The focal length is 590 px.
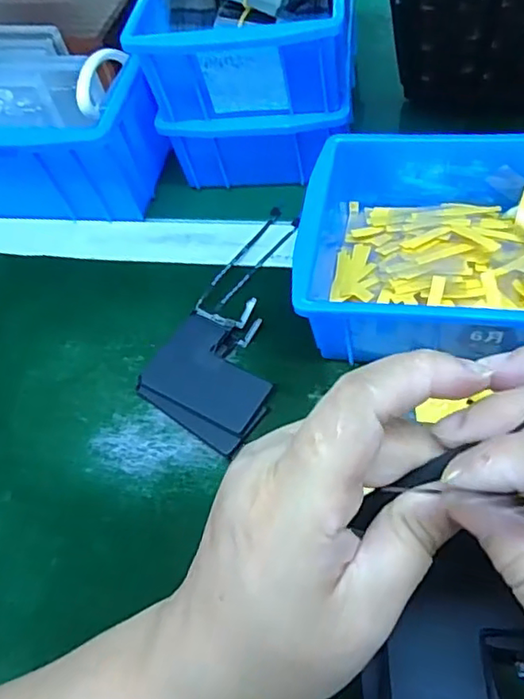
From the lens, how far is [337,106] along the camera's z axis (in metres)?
0.379

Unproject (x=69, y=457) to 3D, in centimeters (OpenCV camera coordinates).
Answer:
(-10.9, 6.1, 34.8)

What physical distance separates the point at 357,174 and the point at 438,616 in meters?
0.278

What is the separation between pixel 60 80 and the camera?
0.460m

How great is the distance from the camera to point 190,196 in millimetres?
471

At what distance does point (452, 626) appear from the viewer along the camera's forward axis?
0.725 ft

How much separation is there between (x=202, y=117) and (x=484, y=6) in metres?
0.187

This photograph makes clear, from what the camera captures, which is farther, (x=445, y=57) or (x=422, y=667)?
(x=445, y=57)

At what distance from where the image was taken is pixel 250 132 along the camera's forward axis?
400mm

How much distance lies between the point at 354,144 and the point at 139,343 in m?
0.185

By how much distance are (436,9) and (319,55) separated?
0.076 meters

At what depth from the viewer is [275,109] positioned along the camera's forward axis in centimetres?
38.4

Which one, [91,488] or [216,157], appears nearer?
[91,488]

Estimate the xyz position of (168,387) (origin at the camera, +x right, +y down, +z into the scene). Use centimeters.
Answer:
(-5.4, 2.2, 35.4)

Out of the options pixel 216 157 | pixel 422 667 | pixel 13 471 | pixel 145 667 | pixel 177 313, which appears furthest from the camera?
pixel 216 157

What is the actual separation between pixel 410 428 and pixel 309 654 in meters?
0.067

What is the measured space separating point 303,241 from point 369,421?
7.43 inches

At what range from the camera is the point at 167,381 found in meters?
0.355

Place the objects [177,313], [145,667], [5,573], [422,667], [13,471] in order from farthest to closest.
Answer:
[177,313] → [13,471] → [5,573] → [422,667] → [145,667]

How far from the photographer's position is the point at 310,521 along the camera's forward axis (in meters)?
0.151

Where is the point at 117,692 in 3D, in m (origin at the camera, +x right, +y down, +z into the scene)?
(-0.044, 0.105, 0.187)

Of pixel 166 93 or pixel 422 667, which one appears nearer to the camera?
pixel 422 667

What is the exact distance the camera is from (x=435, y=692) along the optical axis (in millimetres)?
213
